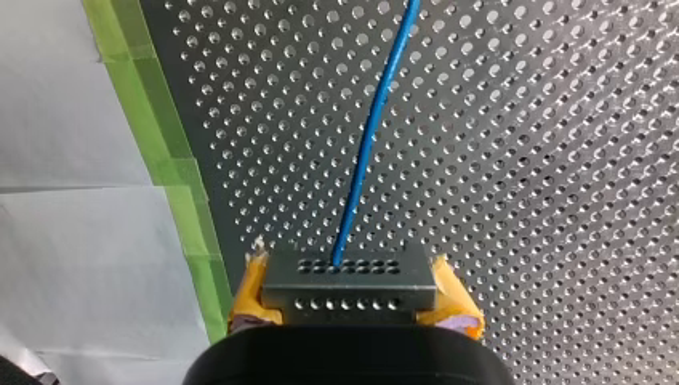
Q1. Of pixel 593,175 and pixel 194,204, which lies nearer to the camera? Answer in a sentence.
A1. Out of pixel 593,175 and pixel 194,204, closest to the camera is pixel 593,175.

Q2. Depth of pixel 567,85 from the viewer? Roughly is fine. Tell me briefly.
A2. The camera is separated from pixel 567,85 by 380 millimeters.

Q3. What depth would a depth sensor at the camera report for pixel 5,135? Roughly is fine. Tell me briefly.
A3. The picture puts pixel 5,135 at a depth of 475 millimeters.

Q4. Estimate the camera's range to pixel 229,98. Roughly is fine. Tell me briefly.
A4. The distance from the camera to pixel 229,98 is 420 millimeters.

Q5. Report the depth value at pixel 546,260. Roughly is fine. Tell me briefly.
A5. Pixel 546,260 lies at roughly 456 millimeters from the camera.

